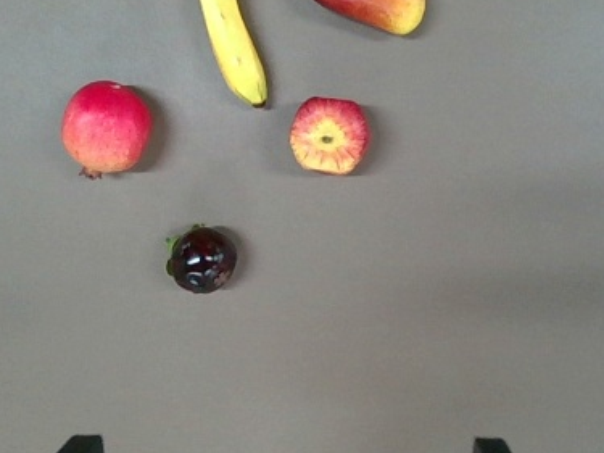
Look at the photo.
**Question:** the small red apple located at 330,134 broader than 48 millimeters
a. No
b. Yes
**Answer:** b

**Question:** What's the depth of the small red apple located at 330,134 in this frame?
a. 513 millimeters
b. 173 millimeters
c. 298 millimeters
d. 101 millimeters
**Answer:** a

